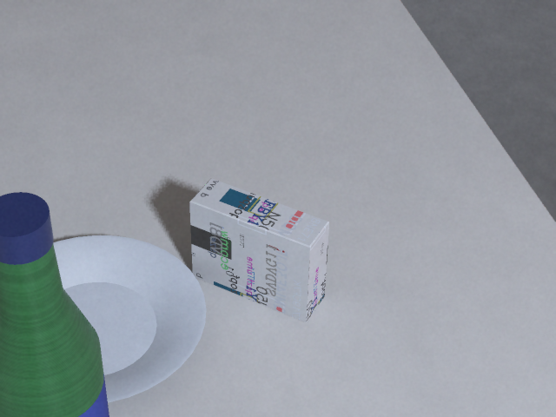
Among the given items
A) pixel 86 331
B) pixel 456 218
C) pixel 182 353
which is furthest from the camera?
pixel 456 218

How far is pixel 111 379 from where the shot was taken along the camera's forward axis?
738mm

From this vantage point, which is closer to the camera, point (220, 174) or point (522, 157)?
point (220, 174)

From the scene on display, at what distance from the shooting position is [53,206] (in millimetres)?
871

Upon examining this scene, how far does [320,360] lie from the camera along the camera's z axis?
0.764 metres

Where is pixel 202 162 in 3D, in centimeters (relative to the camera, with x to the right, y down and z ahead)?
(-5.9, -3.6, 91.3)

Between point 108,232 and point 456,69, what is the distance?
137.7 centimetres

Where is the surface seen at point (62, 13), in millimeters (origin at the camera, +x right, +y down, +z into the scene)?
(-197, -179, 1067)

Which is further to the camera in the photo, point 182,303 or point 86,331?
point 182,303

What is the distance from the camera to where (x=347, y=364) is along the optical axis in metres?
0.761

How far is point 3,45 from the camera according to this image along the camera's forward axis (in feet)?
3.369

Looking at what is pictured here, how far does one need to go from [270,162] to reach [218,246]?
0.486ft

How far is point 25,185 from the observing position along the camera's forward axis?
2.913 feet

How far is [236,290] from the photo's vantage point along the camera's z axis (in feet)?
2.635

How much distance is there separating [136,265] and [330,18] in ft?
1.203

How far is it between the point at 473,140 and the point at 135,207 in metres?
0.278

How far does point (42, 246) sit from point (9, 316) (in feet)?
0.149

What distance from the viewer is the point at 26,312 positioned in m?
0.541

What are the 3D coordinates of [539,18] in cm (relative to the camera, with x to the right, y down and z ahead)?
(50.7, -36.8, 225.7)

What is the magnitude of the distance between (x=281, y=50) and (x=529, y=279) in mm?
330

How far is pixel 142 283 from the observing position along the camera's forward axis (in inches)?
31.58

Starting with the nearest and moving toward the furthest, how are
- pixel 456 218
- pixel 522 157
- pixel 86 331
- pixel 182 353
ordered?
pixel 86 331
pixel 182 353
pixel 456 218
pixel 522 157
